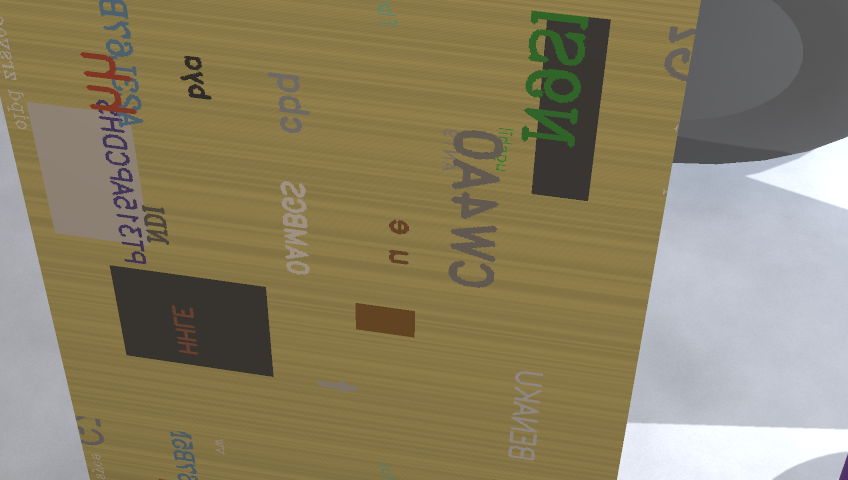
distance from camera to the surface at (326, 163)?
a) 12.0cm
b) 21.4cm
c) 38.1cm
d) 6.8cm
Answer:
c)
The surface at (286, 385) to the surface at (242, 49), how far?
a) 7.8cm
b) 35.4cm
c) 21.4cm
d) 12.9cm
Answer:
d)
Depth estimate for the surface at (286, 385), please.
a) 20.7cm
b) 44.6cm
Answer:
b)
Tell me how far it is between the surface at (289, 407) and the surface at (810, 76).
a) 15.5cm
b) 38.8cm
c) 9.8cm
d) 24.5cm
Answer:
b)
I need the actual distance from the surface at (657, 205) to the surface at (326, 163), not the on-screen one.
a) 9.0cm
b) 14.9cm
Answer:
a)
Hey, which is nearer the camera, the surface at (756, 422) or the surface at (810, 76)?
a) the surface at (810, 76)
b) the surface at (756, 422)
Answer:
b)
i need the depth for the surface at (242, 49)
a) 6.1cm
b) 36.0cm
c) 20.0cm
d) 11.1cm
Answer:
b)
